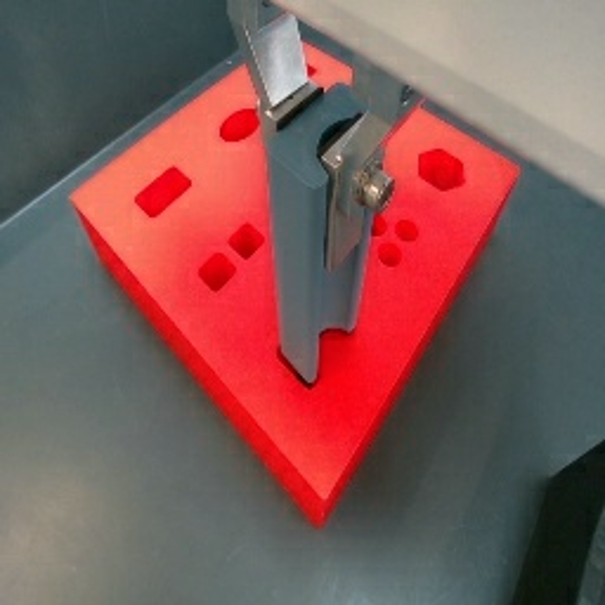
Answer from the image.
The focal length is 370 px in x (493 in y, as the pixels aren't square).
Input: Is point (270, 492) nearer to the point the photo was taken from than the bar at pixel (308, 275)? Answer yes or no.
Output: No
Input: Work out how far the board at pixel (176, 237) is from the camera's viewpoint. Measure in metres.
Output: The camera is 0.233 metres from the board at pixel (176, 237).
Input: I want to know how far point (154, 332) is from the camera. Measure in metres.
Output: 0.260 metres from the camera.
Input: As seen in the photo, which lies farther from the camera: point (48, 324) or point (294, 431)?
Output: Farther: point (48, 324)
